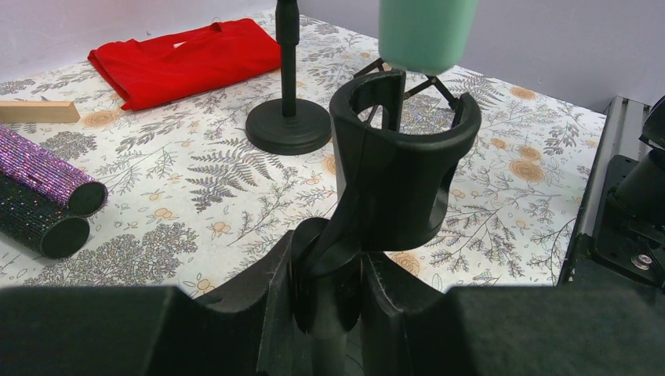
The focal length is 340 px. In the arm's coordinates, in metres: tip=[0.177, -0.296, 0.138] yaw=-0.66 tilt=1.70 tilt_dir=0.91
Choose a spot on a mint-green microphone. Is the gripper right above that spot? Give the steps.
Mint-green microphone: pixel (423, 25)
Spot straight below the gripper: (329, 234)
Offset right in the picture ~ 0.015 m
Offset up in the picture ~ -0.021 m (measured parallel to the ground, though from here the point appears above the landing spot)
Picture right, in the arm's axes = (cos(yaw), sin(yaw)) = (cos(-0.66), sin(-0.66)) = (0.790, -0.613)
Picture up, in the arm's axes = (-sin(yaw), cos(yaw)) = (0.613, 0.790)
Move = offset right * picture right + offset up * picture up = 0.015 * (0.790, -0.613) + (-0.021) * (0.613, 0.790) = (-0.001, -0.026) m
Target = tip + move = (0.177, -0.296) + (-0.001, -0.026) = (0.176, -0.322) m
Distance to move = sqrt((-0.001)**2 + (-0.026)**2) = 0.026 m
Lined up (within 0.02 m)? 0.026 >= 0.02, so no
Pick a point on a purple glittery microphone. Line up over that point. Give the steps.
Purple glittery microphone: pixel (28, 164)
Spot straight below the gripper: (329, 234)
Offset right in the picture ~ -0.269 m
Offset up in the picture ~ 0.144 m
Picture right, in the arm's axes = (cos(yaw), sin(yaw)) = (cos(-0.66), sin(-0.66)) = (0.790, -0.613)
Picture up, in the arm's axes = (-sin(yaw), cos(yaw)) = (0.613, 0.790)
Move = offset right * picture right + offset up * picture up = -0.269 * (0.790, -0.613) + 0.144 * (0.613, 0.790) = (-0.124, 0.279) m
Target = tip + move = (0.177, -0.296) + (-0.124, 0.279) = (0.053, -0.017) m
Distance to move = sqrt((-0.124)**2 + 0.279**2) = 0.305 m
Lined up to begin with (within 0.02 m)? 0.305 >= 0.02, so no
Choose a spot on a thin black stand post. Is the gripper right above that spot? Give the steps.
Thin black stand post: pixel (287, 127)
Spot straight below the gripper: (329, 234)
Offset right in the picture ~ -0.045 m
Offset up in the picture ~ 0.252 m
Picture right, in the arm's axes = (cos(yaw), sin(yaw)) = (cos(-0.66), sin(-0.66)) = (0.790, -0.613)
Picture up, in the arm's axes = (-sin(yaw), cos(yaw)) = (0.613, 0.790)
Move = offset right * picture right + offset up * picture up = -0.045 * (0.790, -0.613) + 0.252 * (0.613, 0.790) = (0.119, 0.227) m
Target = tip + move = (0.177, -0.296) + (0.119, 0.227) = (0.296, -0.069) m
Distance to move = sqrt(0.119**2 + 0.227**2) = 0.256 m
Lined up (within 0.02 m)? 0.256 >= 0.02, so no
